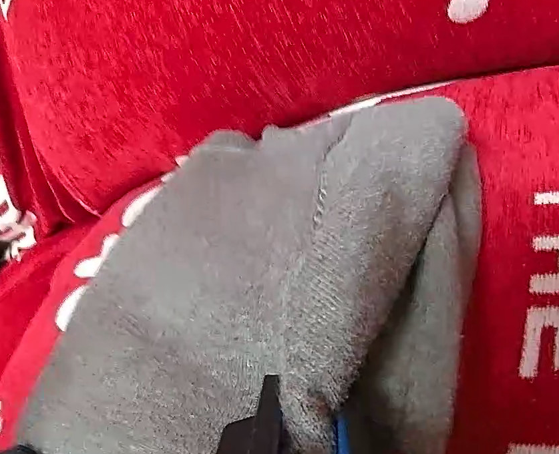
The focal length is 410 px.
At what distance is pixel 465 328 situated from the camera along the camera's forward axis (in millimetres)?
141

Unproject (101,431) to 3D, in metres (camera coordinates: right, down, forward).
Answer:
(-0.073, 0.079, 0.140)

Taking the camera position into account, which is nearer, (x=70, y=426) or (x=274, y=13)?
(x=70, y=426)

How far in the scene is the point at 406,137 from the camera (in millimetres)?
163

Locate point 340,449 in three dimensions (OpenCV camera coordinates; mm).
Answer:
(13, 48, 79)

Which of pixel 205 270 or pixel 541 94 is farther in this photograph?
pixel 541 94

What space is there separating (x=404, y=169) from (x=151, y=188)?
379 mm

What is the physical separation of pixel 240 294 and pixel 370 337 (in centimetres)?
6.5

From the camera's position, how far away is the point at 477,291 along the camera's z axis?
149 millimetres

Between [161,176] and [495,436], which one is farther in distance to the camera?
[161,176]

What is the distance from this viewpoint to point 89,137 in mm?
428

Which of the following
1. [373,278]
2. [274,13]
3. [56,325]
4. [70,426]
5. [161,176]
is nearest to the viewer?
[373,278]

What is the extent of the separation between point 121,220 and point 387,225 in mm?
392

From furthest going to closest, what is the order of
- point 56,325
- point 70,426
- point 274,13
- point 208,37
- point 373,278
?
point 56,325, point 208,37, point 274,13, point 70,426, point 373,278

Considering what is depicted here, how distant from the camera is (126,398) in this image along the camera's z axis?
147mm

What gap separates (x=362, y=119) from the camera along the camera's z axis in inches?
7.83

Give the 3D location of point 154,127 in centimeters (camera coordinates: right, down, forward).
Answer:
(-12.3, -10.1, 38.8)

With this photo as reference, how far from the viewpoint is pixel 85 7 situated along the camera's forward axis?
1.042 feet

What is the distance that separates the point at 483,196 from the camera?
0.182 m

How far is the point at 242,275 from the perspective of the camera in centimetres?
16.6

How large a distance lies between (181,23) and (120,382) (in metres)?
0.267

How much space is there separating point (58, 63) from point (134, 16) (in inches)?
5.13

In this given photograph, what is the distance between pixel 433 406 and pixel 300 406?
0.036m
